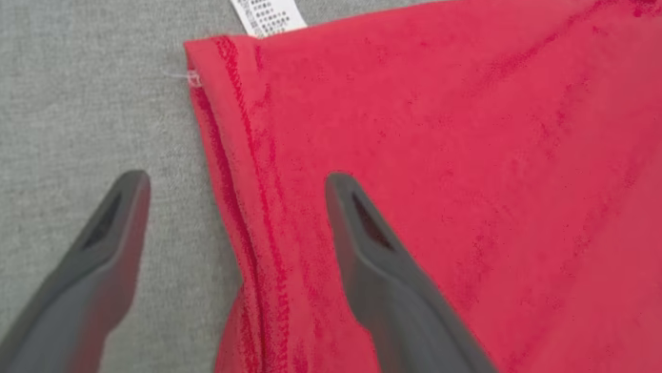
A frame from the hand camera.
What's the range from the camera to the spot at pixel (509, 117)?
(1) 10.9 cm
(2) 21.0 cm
(2)
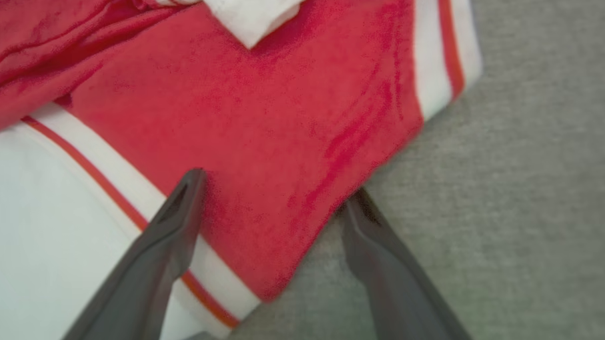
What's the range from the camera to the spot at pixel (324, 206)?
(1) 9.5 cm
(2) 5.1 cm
(1)
